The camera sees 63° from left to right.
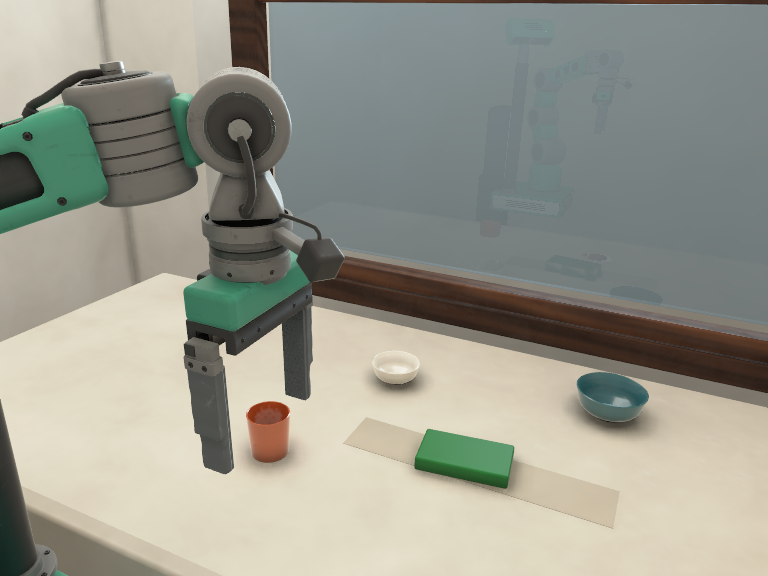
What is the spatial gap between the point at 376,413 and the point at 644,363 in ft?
2.26

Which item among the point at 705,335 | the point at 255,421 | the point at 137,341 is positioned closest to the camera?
the point at 255,421

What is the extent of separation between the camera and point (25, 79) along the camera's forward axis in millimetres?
2156

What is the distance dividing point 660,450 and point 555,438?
0.20 meters

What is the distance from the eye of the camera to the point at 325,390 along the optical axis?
1387mm

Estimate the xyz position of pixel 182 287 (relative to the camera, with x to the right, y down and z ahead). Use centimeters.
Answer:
(-62.1, -0.2, 192.1)

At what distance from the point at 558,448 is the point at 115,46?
2.19 m

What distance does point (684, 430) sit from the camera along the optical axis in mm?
1279

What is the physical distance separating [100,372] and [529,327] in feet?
3.44

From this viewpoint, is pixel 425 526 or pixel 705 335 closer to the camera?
pixel 425 526

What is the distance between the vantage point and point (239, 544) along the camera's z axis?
0.96 meters

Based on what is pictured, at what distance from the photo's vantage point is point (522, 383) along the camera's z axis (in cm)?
143.7

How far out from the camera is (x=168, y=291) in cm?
188.9

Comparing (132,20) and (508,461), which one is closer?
(508,461)

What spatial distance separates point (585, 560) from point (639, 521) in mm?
144

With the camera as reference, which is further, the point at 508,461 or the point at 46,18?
the point at 46,18

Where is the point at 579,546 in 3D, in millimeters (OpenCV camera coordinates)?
(307, 405, 978)

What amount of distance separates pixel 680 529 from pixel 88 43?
246.4 cm

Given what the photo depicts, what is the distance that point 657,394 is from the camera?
140.8cm

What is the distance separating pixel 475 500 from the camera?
3.507ft

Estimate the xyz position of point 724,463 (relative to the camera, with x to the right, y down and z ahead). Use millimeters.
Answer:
(645, 333, 1182)

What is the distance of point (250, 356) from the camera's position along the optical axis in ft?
5.00

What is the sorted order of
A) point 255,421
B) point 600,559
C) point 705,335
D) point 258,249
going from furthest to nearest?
point 705,335
point 255,421
point 600,559
point 258,249
